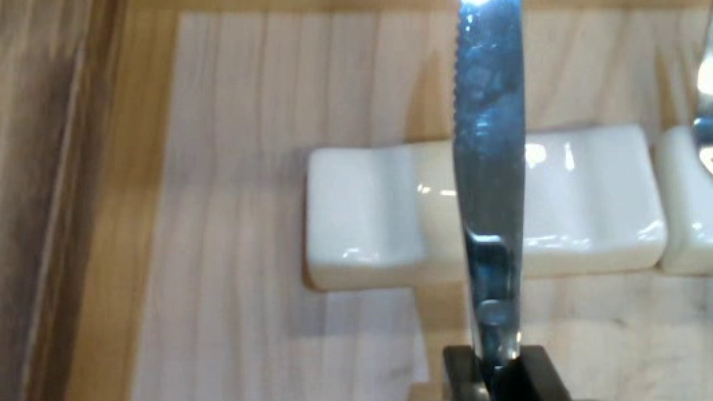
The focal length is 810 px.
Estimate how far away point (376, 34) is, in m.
0.285
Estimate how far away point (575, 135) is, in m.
0.250
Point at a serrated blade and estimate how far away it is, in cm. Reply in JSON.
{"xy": [487, 134], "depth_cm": 16.5}
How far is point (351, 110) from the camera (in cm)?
27.7
